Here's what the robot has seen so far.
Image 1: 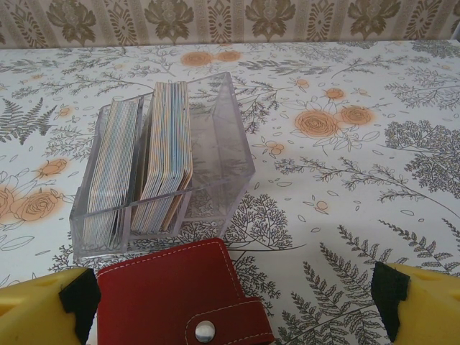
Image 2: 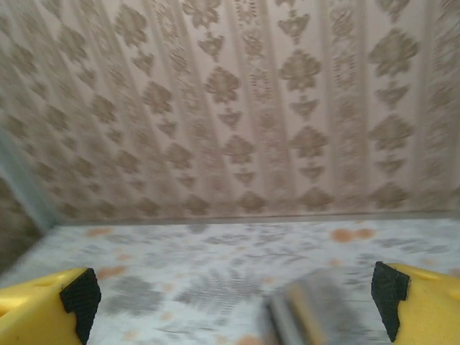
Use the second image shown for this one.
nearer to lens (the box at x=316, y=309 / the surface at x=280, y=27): the box at x=316, y=309
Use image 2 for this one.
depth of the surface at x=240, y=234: 59.7 cm
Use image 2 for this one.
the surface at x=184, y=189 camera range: 67.4 cm
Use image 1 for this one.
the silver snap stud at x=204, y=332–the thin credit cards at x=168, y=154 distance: 8.9 cm
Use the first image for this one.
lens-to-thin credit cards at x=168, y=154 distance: 14.9 cm
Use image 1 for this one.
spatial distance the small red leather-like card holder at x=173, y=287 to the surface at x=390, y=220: 15.0 cm
